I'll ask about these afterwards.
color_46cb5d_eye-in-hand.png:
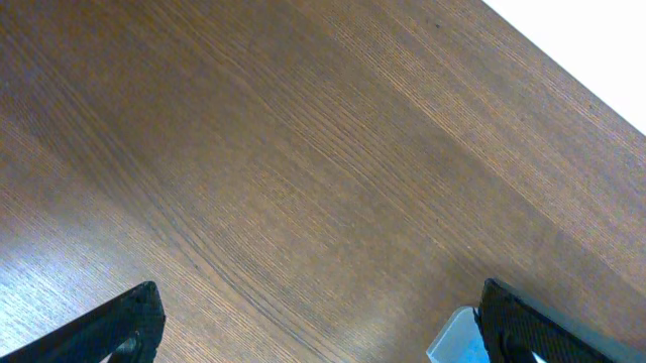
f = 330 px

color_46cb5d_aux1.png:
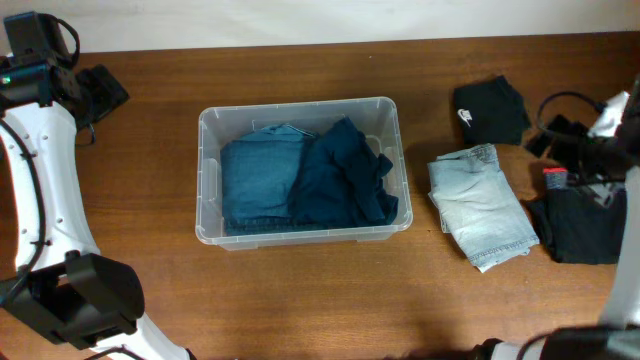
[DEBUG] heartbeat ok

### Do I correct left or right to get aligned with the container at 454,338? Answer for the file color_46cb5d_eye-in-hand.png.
right

